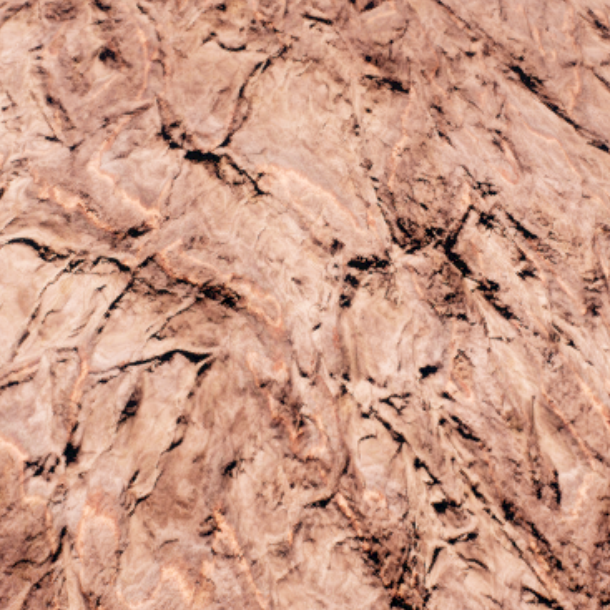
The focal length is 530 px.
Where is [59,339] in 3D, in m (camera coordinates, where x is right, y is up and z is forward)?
(-1.20, -0.15, 2.78)

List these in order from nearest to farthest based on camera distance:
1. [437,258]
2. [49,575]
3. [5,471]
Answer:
[49,575] → [5,471] → [437,258]

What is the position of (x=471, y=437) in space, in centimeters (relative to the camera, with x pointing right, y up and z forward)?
(78, -60, 250)

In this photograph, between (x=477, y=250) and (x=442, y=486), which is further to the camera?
(x=477, y=250)

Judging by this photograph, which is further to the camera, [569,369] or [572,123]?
[572,123]

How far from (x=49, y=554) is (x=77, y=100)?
2642 mm

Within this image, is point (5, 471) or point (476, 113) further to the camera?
point (476, 113)

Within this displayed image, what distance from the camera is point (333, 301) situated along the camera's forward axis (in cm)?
280

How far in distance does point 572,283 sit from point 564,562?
4.48 ft

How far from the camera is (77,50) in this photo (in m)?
3.72

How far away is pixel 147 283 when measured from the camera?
288cm

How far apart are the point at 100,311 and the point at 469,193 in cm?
214

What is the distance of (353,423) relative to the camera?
2546mm

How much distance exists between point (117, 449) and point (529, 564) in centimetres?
182

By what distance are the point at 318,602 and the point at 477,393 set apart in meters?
1.12

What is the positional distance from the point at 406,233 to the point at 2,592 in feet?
7.74

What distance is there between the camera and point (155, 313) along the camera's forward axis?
9.22ft

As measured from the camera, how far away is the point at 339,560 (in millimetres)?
2301

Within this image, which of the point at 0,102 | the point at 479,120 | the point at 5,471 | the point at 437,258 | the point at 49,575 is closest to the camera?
the point at 49,575

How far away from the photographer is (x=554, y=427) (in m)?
2.53

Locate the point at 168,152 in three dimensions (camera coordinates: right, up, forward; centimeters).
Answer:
(-83, 95, 325)

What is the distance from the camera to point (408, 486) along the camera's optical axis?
7.94 ft

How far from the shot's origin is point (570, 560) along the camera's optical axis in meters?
2.28
